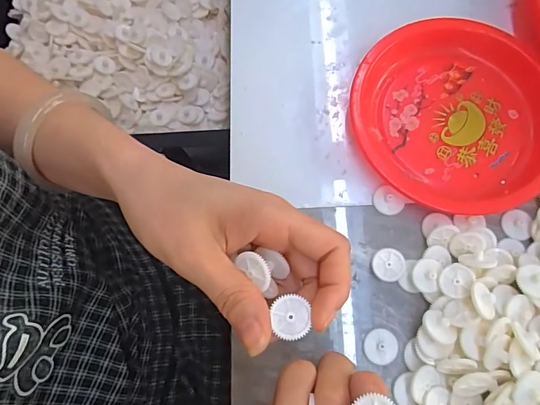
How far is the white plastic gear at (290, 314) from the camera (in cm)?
19.9
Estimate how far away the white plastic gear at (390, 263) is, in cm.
26.6
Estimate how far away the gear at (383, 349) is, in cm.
25.3
